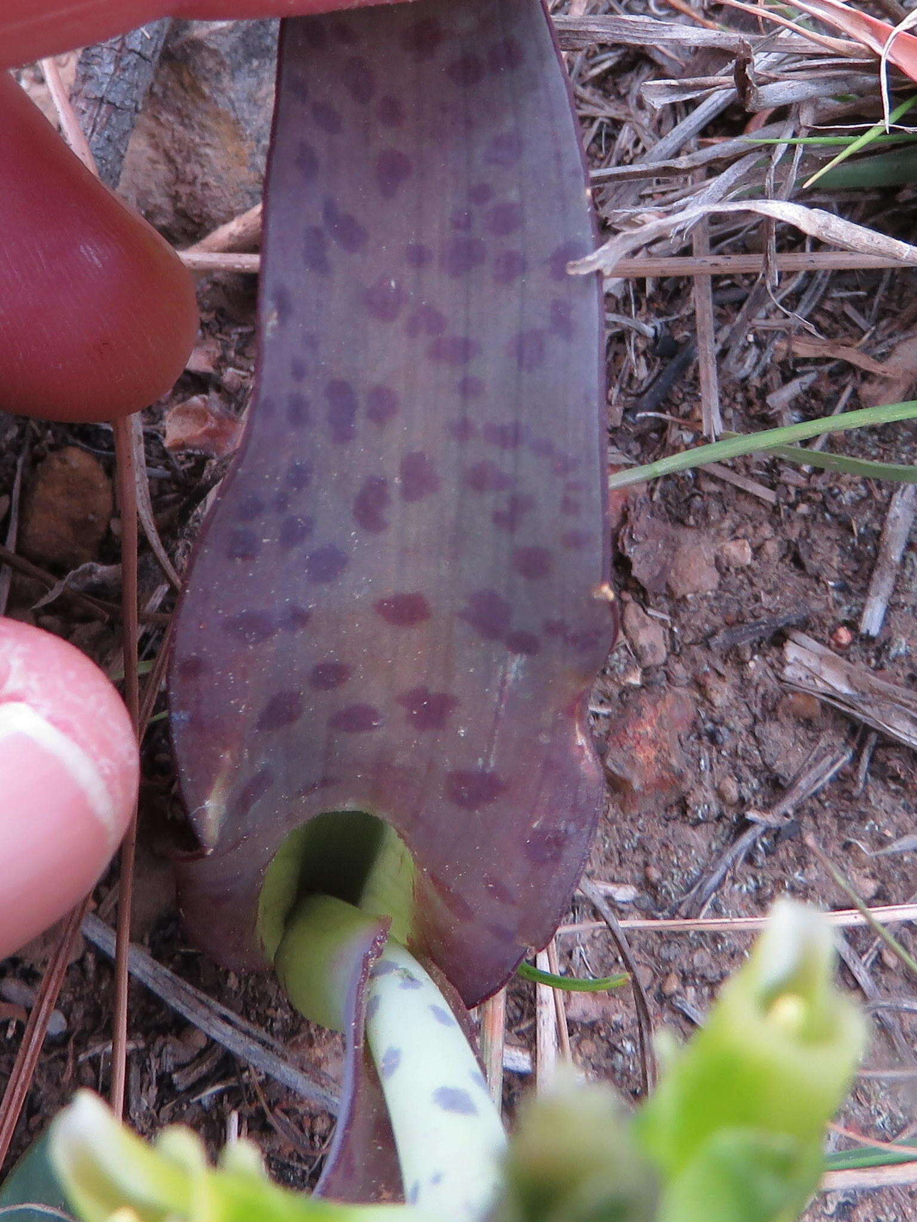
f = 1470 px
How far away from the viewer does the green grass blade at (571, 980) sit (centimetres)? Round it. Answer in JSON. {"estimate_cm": 12}
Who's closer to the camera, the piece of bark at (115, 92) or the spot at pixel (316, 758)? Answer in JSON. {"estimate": "spot at pixel (316, 758)"}
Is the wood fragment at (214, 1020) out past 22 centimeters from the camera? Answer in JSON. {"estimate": false}
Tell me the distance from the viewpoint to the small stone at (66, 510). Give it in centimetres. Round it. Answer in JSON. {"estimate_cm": 13}
